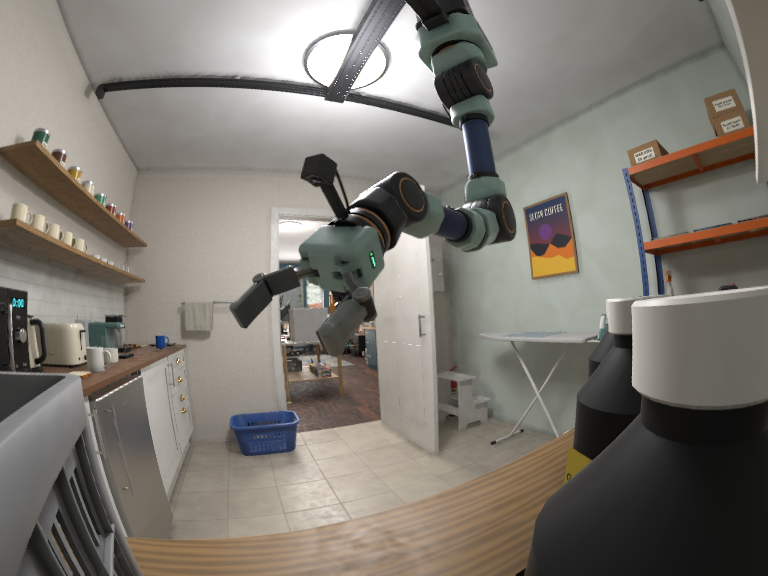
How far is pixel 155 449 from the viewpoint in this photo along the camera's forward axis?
3.906 ft

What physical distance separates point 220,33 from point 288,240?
19.954ft

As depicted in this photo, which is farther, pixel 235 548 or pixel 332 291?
pixel 332 291

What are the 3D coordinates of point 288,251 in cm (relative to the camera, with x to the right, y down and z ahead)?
(-254.5, -97.3, 817.5)

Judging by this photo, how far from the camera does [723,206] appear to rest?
995 mm

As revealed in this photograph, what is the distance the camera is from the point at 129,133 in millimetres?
1657

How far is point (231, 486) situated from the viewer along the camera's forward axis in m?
1.618

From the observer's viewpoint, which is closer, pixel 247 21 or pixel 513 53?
pixel 247 21

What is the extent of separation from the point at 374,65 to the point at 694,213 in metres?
2.038

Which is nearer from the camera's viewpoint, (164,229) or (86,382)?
(86,382)

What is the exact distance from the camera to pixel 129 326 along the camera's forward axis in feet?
6.963

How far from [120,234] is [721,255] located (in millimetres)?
3885

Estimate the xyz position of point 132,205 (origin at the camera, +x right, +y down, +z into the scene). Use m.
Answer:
(-2.295, -0.753, 2.196)

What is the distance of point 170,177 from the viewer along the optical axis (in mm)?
2369

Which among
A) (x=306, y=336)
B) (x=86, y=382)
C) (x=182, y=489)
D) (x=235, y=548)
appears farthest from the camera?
(x=306, y=336)

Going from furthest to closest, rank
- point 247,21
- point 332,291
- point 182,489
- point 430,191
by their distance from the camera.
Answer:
1. point 430,191
2. point 182,489
3. point 247,21
4. point 332,291

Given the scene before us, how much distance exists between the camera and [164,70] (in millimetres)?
1203

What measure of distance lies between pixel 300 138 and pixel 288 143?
0.126 meters

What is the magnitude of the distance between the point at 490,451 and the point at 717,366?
2506 mm

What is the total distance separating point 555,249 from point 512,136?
101.4cm

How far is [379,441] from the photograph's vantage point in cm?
250.0

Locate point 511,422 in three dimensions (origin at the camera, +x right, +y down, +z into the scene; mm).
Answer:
(1177, 1241, 2592)

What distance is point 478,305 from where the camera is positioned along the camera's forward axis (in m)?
3.067
